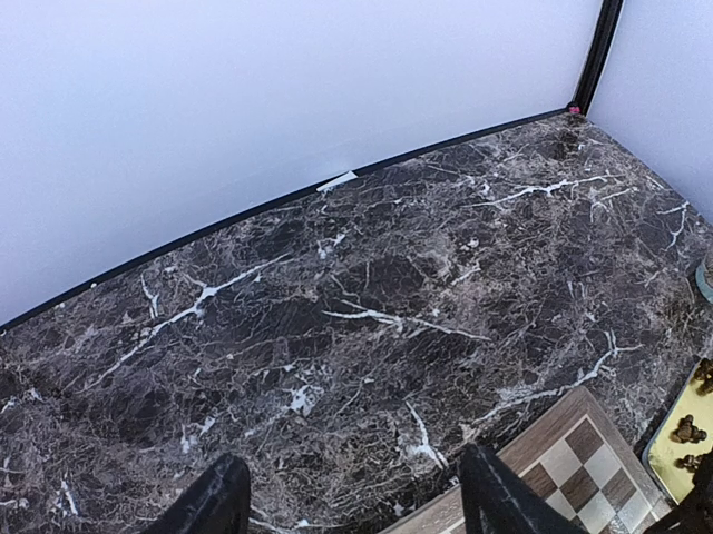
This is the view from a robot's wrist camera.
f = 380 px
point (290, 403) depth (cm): 33.0
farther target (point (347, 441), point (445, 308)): point (445, 308)
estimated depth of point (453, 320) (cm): 37.5
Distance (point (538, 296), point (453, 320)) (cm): 10.8
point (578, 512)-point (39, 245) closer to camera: point (578, 512)
